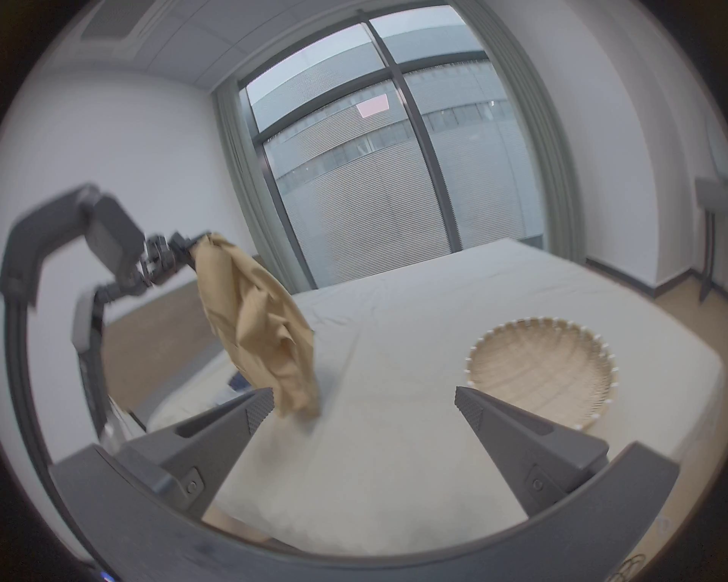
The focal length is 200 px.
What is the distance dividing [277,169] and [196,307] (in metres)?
1.495

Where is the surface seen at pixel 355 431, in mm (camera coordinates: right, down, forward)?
(-17, 294, 361)

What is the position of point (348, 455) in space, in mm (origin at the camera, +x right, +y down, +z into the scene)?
(-29, 316, 312)

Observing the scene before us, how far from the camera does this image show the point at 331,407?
444 millimetres

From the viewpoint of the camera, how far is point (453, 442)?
26.5 centimetres

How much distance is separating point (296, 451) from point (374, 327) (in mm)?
478

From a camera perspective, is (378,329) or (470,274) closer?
(378,329)

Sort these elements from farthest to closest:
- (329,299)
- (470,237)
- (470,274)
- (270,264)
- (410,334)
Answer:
(270,264), (470,237), (329,299), (470,274), (410,334)

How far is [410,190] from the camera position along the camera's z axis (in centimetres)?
152.6

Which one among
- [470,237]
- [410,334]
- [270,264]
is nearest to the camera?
[410,334]

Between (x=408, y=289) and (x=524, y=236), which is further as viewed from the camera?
(x=524, y=236)

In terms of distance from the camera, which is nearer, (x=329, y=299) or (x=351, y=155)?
(x=329, y=299)

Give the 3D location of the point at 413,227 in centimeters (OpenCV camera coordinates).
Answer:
(43.9, -56.0, 164.3)

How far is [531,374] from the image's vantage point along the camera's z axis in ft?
0.964

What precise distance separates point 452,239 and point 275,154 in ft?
6.147

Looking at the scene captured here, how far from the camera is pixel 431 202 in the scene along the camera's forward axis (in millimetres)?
1528

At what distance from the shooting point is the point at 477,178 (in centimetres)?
128.4

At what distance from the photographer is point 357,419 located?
1.274ft

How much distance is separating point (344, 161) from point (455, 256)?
124.8 centimetres

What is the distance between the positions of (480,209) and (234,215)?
7.031 ft

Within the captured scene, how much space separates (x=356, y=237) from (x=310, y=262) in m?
0.560

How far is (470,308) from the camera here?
60.1 cm

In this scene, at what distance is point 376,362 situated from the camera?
0.545 m
